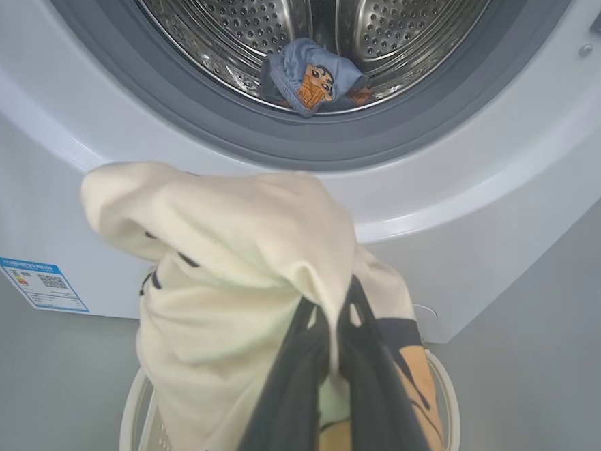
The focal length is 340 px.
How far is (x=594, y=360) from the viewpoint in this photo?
1.618ft

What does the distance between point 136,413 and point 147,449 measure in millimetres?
32

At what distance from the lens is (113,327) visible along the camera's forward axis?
0.479m

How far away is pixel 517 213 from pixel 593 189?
2.67 inches

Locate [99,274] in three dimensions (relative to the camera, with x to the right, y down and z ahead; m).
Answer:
(-0.220, 0.054, 0.391)

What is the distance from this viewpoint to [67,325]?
0.473 meters

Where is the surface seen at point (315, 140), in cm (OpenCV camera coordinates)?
(1.3, -7.0, 27.8)

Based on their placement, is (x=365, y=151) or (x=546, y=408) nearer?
(x=365, y=151)

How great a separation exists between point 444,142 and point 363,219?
107 mm

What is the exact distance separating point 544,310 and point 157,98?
673 millimetres

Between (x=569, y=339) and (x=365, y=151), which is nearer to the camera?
(x=365, y=151)

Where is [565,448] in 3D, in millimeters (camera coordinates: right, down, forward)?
(363, 309, 405)

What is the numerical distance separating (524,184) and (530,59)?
0.106 meters

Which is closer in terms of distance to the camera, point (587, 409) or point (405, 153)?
point (405, 153)

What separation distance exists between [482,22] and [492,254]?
0.230 meters

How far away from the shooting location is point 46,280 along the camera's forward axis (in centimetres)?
40.7

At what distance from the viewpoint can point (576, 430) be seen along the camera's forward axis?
42.1 centimetres

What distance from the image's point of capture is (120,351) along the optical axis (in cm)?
45.9

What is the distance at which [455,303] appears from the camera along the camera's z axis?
42.1cm

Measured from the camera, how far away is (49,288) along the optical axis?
0.420m

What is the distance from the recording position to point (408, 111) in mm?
263
